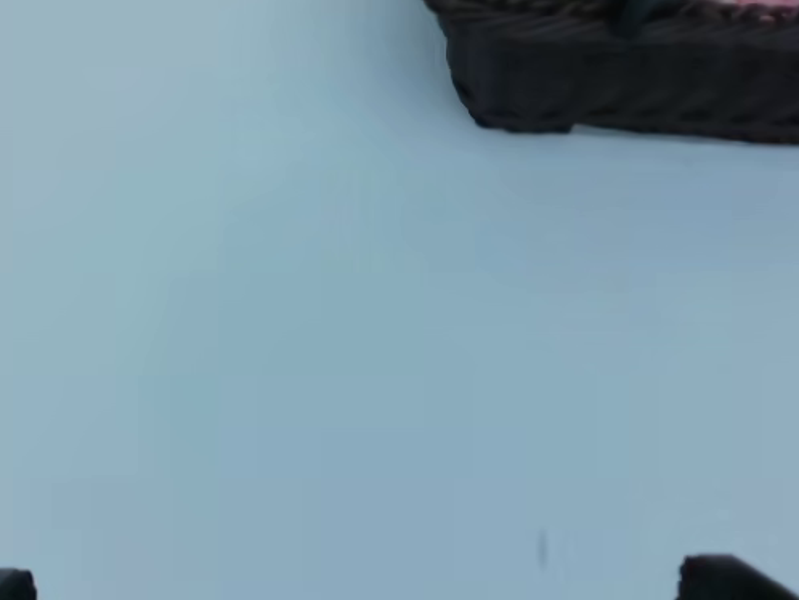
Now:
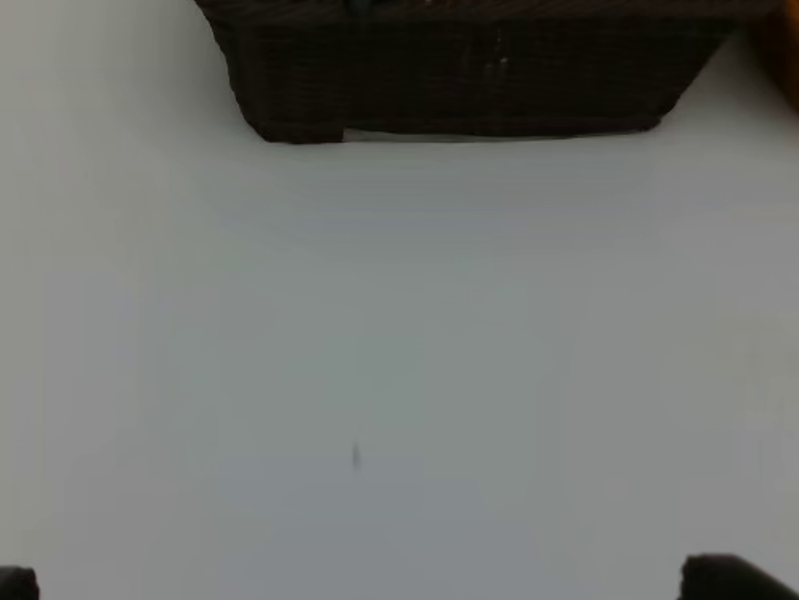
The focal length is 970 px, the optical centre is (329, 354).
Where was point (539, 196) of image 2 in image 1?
out of view
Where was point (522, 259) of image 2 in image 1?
[771, 310]
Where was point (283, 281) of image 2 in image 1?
[484, 316]
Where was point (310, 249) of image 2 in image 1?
[519, 275]
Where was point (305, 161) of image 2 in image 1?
[523, 153]
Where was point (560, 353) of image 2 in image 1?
out of view
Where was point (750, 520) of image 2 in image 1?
out of view
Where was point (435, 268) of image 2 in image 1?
[664, 314]
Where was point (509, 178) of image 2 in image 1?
[768, 195]
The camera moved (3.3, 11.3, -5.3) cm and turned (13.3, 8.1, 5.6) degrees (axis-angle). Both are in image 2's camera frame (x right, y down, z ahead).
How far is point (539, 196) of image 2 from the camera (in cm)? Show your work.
In image 1: out of view, so can't triangulate
Estimated depth ≈ 51.2 cm
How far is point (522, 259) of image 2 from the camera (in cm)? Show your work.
In image 1: (771, 310)
Lens distortion: small
Corrected for the turn = (771, 310) rotated by (-13.3, -8.1, -5.6) degrees = (623, 499)
Shift in y = 499 - 259 = 240 px
Pixels from centre = 499 - 354 = 145 px
Depth = (focal length × move down - pixels from centre × move ahead) / shift = (970 × 11.3 - 145 × (-5.3)) / 240 = (10961 - (-768.5)) / 240 = 11729.5 / 240 = 48.9 cm
